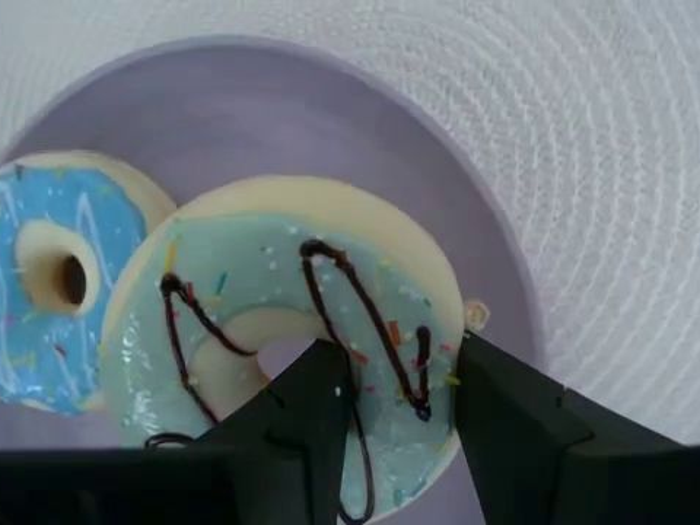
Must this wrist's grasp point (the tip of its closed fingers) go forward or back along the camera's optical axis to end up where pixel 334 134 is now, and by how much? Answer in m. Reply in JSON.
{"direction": "forward", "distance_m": 0.041}

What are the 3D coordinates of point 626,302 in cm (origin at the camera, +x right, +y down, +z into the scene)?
(7.9, 1.1, 13.4)

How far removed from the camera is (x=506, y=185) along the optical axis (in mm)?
143

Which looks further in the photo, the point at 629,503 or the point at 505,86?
the point at 505,86

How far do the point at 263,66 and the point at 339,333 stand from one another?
0.10 metres

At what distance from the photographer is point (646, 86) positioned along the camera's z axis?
0.13m

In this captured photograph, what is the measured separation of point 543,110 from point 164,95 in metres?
0.12

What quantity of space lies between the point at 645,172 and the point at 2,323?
191 mm

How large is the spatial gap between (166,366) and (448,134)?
0.10 m

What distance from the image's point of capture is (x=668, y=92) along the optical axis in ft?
0.44

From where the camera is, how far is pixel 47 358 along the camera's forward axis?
135mm

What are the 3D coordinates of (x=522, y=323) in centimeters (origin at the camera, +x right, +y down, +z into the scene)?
(5.1, 1.8, 14.0)

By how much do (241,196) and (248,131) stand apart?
0.07 meters

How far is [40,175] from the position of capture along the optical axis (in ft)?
0.44

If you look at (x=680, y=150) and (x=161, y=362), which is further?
(x=680, y=150)

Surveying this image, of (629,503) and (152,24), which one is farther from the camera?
(152,24)

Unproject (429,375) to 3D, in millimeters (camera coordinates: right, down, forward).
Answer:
(15, 22, 92)

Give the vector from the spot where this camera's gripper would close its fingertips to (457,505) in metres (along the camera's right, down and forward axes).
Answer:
(0.021, 0.054, 0.032)

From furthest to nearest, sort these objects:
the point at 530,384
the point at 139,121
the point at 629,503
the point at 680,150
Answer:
the point at 139,121 > the point at 680,150 > the point at 530,384 > the point at 629,503

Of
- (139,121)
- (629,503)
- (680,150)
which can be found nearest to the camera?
(629,503)

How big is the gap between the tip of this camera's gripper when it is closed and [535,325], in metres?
0.05

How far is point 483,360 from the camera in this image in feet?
0.28

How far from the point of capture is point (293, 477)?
0.05 m

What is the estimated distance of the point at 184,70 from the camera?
152 mm

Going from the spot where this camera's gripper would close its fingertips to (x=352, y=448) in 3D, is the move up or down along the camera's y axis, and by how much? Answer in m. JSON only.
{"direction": "down", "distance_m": 0.019}

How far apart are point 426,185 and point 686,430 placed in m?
0.10

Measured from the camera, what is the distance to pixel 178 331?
0.09 metres
